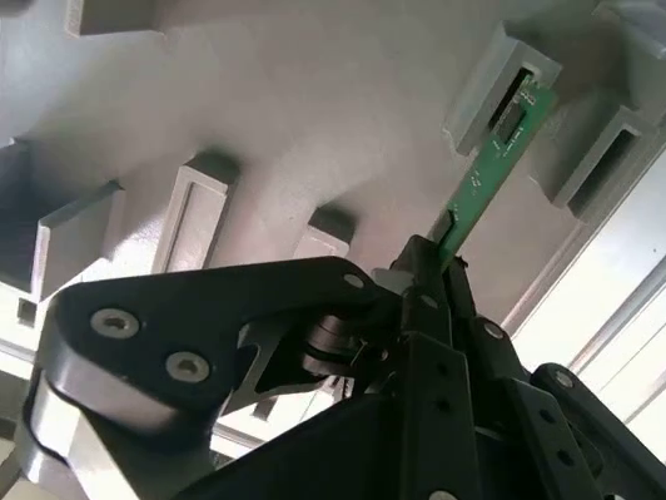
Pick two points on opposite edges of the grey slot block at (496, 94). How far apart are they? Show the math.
Real size ≈ 3.5 cm
Edges: (456, 149), (531, 47)
Apparent size = √((531 - 456)² + (149 - 47)²) = 127 px
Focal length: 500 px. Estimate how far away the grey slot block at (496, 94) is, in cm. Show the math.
Distance from the camera = focal length × real size / apparent size = 500 × 3.5 / 127 = 13.8 cm
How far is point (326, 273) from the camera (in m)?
0.114
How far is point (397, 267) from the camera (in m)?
0.152
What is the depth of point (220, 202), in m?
0.178
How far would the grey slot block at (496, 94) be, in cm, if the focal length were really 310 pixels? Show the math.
Distance from the camera = focal length × real size / apparent size = 310 × 3.5 / 127 = 8.5 cm
